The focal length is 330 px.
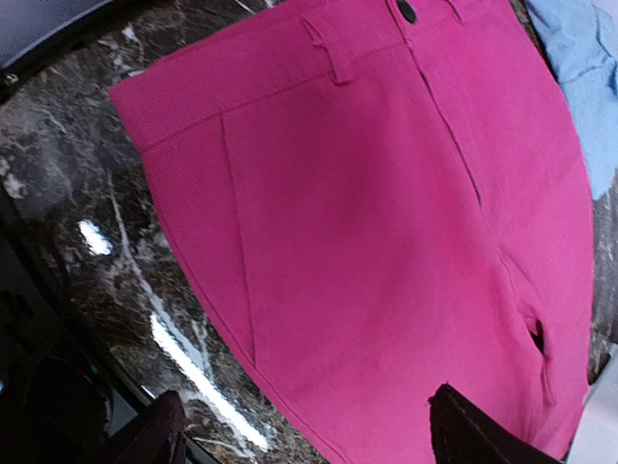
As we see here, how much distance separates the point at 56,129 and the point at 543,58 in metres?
0.45

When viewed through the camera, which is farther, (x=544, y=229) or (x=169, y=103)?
(x=544, y=229)

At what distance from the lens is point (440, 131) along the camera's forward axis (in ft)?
0.69

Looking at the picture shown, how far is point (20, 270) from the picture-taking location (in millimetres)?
137

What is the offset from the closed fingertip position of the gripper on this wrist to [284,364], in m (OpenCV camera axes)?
(-0.013, 0.029, 0.106)

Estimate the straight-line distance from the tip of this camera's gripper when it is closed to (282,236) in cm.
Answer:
10.9

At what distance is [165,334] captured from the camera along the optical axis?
0.18 meters

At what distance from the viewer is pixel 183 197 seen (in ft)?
0.54

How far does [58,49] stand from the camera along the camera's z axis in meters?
0.17

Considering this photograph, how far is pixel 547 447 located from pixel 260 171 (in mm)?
663

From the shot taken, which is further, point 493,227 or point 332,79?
point 493,227

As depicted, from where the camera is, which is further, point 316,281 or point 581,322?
point 581,322

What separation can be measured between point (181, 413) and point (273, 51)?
0.18 meters

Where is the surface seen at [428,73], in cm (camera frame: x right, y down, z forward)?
(8.9, -11.1, 20.2)

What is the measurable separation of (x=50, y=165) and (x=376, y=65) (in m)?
0.20

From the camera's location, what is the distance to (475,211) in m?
0.23

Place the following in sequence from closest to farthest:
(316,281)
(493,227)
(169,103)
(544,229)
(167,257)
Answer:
(169,103)
(167,257)
(316,281)
(493,227)
(544,229)

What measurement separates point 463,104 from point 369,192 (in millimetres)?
112

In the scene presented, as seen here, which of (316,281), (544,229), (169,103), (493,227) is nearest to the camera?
(169,103)

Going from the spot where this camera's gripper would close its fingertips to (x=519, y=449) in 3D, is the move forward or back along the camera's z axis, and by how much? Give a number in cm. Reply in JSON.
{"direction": "back", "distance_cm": 4.1}

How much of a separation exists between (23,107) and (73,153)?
0.05 metres

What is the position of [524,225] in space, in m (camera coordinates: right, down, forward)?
(0.213, -0.007, 0.266)

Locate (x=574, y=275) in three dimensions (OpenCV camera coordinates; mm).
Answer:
(361, 55, 332)

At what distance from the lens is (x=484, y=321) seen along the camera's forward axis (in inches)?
9.88

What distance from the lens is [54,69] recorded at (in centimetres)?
13.6

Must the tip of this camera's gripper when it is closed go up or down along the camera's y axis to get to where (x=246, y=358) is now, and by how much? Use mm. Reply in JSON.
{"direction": "down", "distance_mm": 21}

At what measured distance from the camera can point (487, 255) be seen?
0.24 meters
